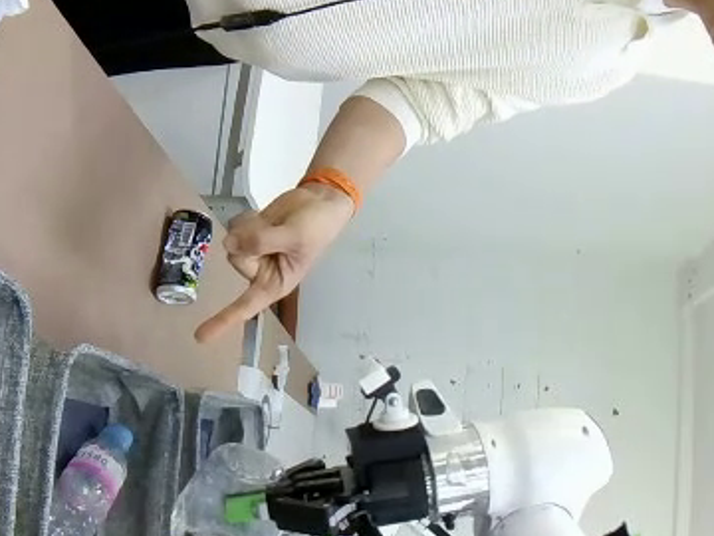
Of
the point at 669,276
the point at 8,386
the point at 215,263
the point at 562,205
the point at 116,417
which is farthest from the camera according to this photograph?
the point at 669,276

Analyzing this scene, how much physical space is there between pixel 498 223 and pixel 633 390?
3.815 feet

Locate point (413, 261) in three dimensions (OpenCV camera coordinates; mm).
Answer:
(314, -41, 4004)

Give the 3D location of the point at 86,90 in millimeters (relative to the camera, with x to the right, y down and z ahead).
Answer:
(-257, -176, 648)

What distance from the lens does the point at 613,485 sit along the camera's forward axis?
352.9cm

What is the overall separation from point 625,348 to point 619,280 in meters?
0.383

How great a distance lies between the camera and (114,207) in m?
0.727

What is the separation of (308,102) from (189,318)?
96.0 centimetres

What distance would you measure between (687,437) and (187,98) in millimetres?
3198

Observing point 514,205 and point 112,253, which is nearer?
point 112,253

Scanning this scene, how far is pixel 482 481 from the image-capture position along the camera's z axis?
0.591 meters

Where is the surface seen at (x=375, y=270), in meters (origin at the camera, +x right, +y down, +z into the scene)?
(0.105, 0.015, 4.008)

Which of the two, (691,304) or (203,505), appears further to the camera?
(691,304)

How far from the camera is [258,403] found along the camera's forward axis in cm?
108.4

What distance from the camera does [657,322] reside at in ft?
12.344

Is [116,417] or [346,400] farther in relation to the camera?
[346,400]

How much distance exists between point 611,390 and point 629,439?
0.938 feet

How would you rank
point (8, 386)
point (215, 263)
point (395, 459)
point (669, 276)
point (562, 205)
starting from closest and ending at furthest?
point (8, 386) → point (395, 459) → point (215, 263) → point (562, 205) → point (669, 276)

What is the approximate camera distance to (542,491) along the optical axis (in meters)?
0.602

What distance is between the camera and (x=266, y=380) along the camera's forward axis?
213.4 cm

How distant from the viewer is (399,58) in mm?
752

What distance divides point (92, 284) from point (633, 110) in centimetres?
250.1

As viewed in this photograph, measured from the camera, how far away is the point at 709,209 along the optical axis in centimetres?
321.4
